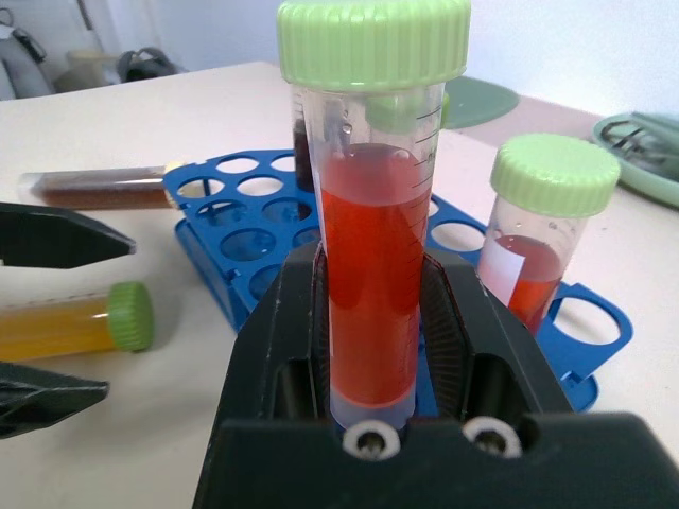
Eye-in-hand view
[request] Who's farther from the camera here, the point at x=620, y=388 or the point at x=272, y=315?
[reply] the point at x=620, y=388
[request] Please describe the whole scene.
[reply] A black gripper holds a clear tube of red liquid with a light green cap above a pale tabletop. Behind it is a blue rack with round holes and another capped tube of red liquid, while tubes with yellow and dark brown contents lie on the table to the left. Part of another black gripper or tool reaches in from the left edge.
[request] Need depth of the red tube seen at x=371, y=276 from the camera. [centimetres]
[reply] roughly 9.4 cm
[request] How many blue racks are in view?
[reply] There is one blue rack.
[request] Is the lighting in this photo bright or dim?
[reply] Bright and fairly even.
